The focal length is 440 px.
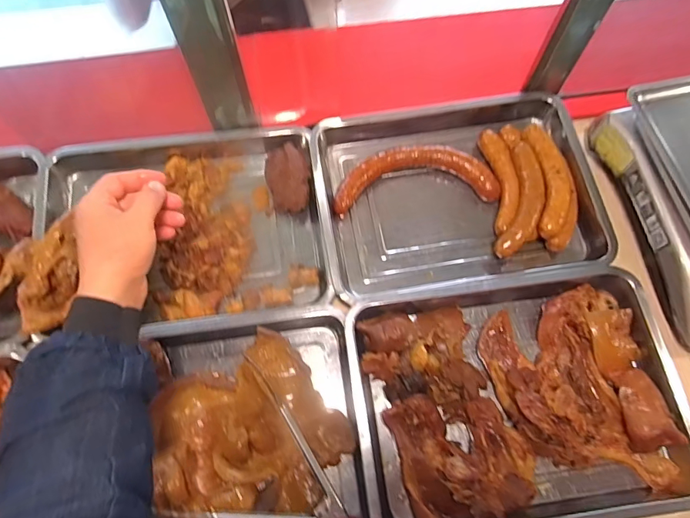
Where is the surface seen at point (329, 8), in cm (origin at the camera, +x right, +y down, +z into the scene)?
(-7.8, -124.3, 221.6)

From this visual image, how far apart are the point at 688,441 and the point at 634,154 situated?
364 mm

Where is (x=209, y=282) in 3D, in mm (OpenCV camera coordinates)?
(-180, 31, 581)

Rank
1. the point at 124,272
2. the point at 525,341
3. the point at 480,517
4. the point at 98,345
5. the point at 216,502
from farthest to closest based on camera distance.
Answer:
the point at 525,341
the point at 216,502
the point at 480,517
the point at 124,272
the point at 98,345

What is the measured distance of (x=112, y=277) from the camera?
1.169 ft

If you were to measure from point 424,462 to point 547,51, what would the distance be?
0.565 metres

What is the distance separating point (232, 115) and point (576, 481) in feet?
2.144

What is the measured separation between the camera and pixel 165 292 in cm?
59.7

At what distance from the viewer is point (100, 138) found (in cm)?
68.4

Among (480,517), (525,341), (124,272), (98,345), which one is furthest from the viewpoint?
(525,341)

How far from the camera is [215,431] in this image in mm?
501

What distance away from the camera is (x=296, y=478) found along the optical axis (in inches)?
19.61

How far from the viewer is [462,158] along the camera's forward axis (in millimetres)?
635

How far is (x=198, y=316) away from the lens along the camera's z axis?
0.555 meters

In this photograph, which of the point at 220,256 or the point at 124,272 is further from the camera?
the point at 220,256

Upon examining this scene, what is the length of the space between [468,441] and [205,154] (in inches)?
21.35

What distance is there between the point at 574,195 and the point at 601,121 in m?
0.119

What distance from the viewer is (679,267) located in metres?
0.545

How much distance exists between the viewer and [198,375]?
20.65 inches

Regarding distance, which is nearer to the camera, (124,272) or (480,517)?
(124,272)

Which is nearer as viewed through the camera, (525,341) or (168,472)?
(168,472)

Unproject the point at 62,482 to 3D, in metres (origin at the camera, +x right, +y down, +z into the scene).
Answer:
(-0.187, 0.148, 0.286)

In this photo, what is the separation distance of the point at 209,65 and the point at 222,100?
60 mm
